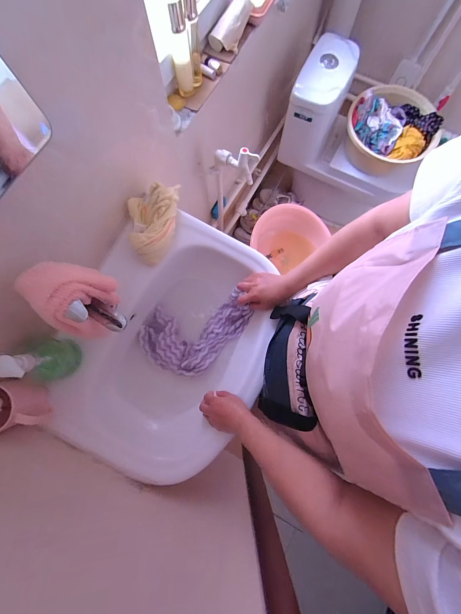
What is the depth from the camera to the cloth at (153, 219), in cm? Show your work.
Opposite edges: (157, 182), (149, 265)
Actual size across the line of sight ≈ 18.7 cm
Apparent size = √((157 - 149)² + (265 - 182)²) = 83 px
Focal length ≈ 240 px
Depth = focal length · actual size / apparent size = 240 · 18.7 / 83 = 54.1 cm
